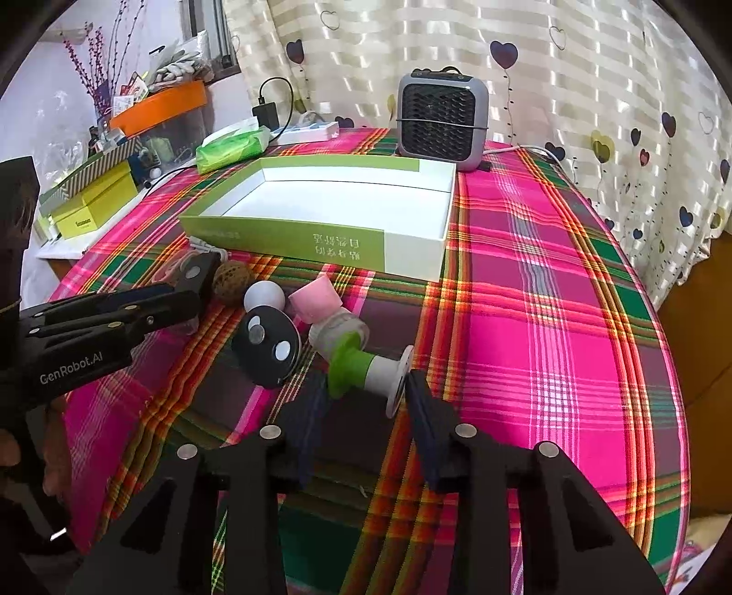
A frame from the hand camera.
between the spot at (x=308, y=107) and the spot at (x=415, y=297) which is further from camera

the spot at (x=308, y=107)

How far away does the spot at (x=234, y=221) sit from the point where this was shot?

roughly 19.7 centimeters

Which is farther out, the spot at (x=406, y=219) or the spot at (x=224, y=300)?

the spot at (x=406, y=219)

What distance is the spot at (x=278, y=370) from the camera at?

roughly 13.1 centimeters

